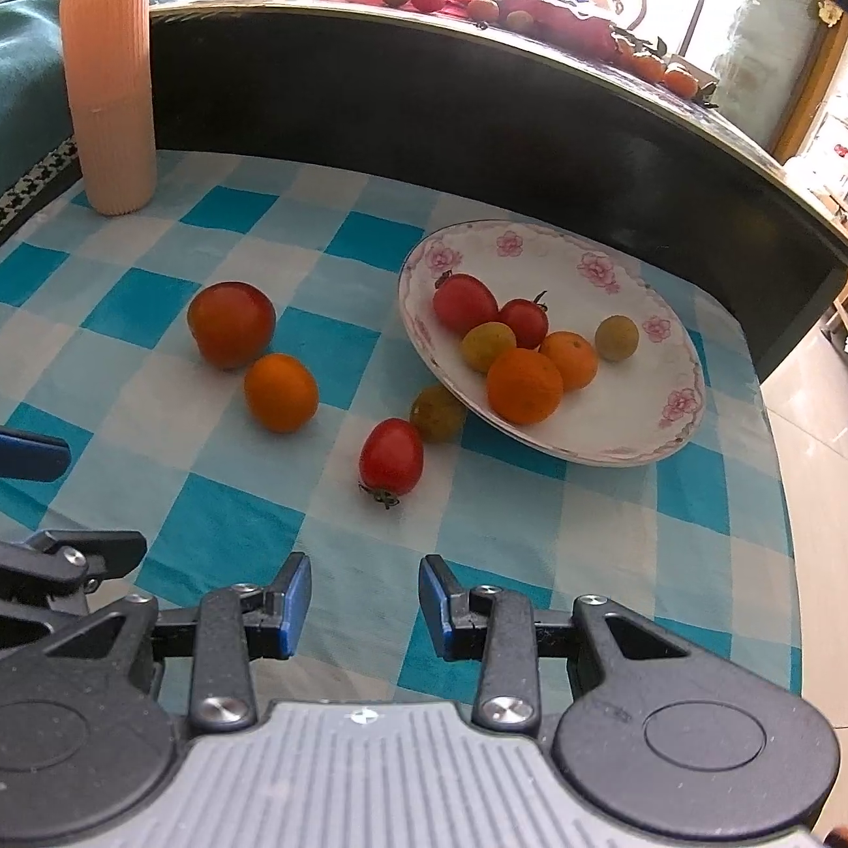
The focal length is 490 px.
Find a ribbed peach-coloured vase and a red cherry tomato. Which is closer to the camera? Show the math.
Ribbed peach-coloured vase: at (119, 107), depth: about 22.9 cm
Red cherry tomato: at (391, 454), depth: about 20.1 cm
Compare the depths: 20.1 < 22.9
Closer: red cherry tomato
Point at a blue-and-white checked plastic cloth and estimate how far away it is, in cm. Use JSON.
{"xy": [65, 336], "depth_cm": 24.0}
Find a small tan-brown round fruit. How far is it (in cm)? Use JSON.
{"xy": [616, 340], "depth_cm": 25.0}
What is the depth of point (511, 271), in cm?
29.0
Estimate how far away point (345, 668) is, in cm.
17.4
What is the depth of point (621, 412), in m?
0.240
